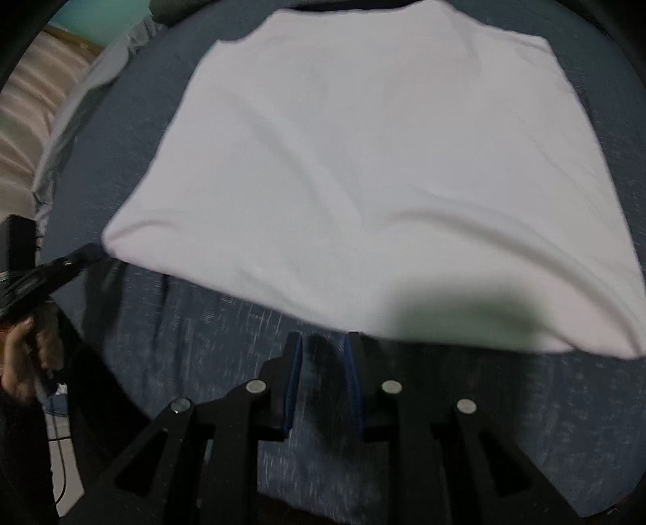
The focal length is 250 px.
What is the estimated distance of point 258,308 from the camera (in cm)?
13.6

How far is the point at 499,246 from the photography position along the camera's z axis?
10.3 cm

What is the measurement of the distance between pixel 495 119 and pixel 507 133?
0.01 meters

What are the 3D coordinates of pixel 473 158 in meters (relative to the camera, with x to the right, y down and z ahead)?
(0.089, -0.068, 0.113)

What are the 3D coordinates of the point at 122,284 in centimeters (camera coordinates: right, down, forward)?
(-19.0, 0.9, 18.2)

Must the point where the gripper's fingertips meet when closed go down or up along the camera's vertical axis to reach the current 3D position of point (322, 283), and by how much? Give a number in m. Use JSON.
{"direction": "up", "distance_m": 0.033}

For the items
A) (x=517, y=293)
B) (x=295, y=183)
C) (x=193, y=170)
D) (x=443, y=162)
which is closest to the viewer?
(x=517, y=293)

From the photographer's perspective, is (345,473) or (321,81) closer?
(345,473)

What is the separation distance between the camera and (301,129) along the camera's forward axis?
148 mm

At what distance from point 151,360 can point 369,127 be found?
23.4cm

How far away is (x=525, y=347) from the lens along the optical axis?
0.299 ft

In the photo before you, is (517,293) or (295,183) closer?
(517,293)

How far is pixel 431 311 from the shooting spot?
11.0 centimetres

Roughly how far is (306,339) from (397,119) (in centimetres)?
14.4

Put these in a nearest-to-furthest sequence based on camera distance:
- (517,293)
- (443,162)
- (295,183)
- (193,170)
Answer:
(517,293) < (443,162) < (295,183) < (193,170)

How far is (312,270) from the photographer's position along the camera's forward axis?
130 mm

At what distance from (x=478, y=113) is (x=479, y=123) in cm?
1.1

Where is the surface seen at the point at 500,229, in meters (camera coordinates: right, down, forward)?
(0.094, -0.024, 0.104)

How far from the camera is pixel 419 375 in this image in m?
0.11

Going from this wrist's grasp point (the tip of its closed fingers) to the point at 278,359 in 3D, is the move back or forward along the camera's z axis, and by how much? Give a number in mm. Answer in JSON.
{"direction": "back", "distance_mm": 32}

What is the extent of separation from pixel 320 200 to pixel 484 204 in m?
0.09

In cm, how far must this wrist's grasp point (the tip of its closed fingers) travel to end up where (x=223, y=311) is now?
6.4

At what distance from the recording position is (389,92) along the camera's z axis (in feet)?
0.44

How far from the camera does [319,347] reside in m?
0.12

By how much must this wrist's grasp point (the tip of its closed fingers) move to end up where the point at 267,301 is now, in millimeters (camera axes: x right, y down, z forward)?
(-31, -22, 6)

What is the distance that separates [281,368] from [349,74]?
0.20m
